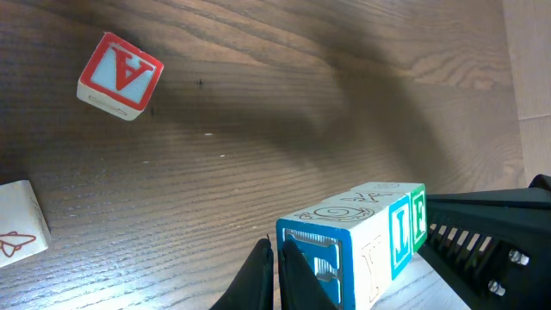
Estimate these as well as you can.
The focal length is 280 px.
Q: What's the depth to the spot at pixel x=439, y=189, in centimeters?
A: 39.4 cm
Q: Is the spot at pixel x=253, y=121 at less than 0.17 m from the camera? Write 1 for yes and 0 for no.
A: 0
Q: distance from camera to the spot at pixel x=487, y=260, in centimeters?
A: 14.5 cm
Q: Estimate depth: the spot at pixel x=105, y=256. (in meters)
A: 0.151 m
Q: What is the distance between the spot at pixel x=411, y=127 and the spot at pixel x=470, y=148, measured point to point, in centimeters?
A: 19.9 cm
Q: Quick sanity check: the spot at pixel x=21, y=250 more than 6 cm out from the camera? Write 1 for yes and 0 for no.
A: 1
